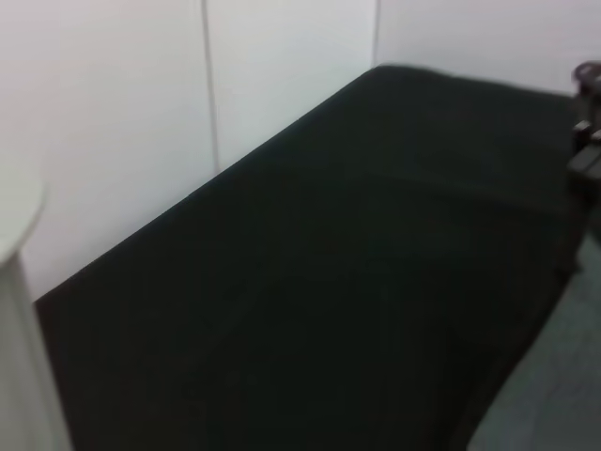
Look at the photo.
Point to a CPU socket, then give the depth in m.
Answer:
I don't see a CPU socket.
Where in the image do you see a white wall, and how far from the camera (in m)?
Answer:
(189,94), 0.48 metres
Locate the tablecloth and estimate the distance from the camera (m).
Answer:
(329,264), 0.44 metres
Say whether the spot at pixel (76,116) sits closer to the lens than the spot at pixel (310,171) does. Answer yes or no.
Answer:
yes
